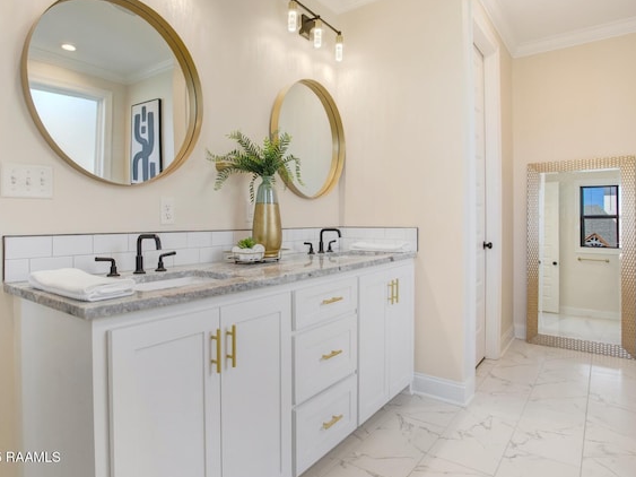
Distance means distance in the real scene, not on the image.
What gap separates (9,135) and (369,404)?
1.86m

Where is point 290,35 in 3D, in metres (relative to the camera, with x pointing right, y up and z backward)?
(-0.16, 1.23, -2.40)

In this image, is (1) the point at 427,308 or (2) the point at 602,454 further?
(1) the point at 427,308

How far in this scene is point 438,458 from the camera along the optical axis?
70.9 inches

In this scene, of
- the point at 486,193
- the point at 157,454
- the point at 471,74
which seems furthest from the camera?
the point at 486,193

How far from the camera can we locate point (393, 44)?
2576 mm

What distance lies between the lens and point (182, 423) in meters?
1.13

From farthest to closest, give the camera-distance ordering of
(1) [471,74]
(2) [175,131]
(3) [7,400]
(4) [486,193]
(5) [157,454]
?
(4) [486,193] > (1) [471,74] > (2) [175,131] > (3) [7,400] > (5) [157,454]

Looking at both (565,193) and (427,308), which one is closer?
(427,308)

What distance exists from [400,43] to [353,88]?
42 centimetres

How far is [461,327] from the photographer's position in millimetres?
2366

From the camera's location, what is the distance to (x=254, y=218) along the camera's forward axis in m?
1.96

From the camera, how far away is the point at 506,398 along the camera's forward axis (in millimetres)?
2411

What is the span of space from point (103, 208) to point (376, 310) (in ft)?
4.42

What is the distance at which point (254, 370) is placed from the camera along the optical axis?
4.42 feet

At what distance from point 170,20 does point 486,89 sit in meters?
2.42

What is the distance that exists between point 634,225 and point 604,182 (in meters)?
0.40

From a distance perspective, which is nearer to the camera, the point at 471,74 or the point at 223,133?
the point at 223,133

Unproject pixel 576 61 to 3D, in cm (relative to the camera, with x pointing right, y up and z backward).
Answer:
(223, 153, -339)

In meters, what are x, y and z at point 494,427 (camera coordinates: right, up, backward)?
(0.92, -0.99, -2.07)

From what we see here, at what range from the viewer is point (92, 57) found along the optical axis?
1.51 m

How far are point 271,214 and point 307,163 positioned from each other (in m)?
0.72

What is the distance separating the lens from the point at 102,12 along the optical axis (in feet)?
5.05
